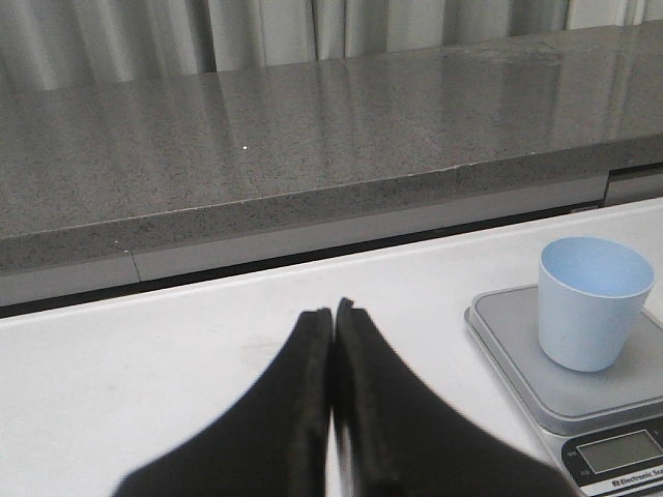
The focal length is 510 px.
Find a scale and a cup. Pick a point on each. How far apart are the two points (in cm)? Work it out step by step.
Scale: pixel (597, 421), depth ≈ 35.9 cm
Cup: pixel (595, 280), depth ≈ 39.9 cm
Gap across the image ≈ 9.7 cm
Depth gap = 39.9 - 35.9 = 4.0 cm
Distance = √(gap across the image² + depth gap²) = √(9.7² + 4.0²) = 10.5 cm
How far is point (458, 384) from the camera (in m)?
0.432
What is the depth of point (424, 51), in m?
1.109
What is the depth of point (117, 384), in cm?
45.6
